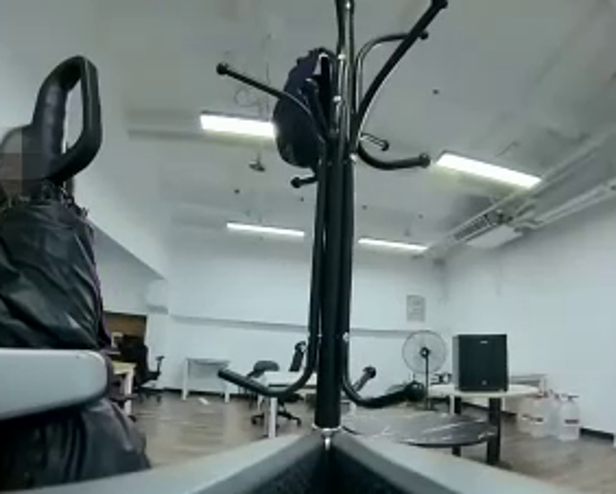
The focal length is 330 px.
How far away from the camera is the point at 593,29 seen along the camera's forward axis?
79.65 inches

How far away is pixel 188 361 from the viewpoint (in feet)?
17.80

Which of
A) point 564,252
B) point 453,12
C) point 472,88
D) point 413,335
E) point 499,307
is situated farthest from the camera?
point 413,335

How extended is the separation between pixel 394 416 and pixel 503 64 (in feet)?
10.47

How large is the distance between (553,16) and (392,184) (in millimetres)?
2980

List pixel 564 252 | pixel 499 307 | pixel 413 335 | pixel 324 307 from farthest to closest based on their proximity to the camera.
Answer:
pixel 413 335
pixel 499 307
pixel 564 252
pixel 324 307

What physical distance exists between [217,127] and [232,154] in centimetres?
147.0

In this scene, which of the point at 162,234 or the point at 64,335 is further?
the point at 162,234

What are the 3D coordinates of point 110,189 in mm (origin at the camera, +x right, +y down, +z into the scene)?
(-2493, -749, 3834)

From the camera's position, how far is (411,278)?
6258 mm

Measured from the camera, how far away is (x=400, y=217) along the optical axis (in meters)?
5.66

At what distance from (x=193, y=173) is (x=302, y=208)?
185.7 centimetres

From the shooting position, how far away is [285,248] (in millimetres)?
6055

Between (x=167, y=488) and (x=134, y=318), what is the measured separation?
247.17 inches

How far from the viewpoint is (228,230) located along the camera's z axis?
593.1 centimetres

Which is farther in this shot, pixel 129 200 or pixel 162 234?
pixel 162 234

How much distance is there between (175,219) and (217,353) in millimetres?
2463

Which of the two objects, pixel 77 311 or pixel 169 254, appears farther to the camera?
pixel 169 254

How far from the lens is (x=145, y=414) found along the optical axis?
394.7 cm

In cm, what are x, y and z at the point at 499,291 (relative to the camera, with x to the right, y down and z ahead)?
(327.3, 74.5, 510.6)

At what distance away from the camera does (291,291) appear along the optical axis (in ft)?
19.36

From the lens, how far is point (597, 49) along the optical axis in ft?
7.14

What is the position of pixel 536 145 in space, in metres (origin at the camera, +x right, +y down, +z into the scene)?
(2.877, -1.331, 3.590)
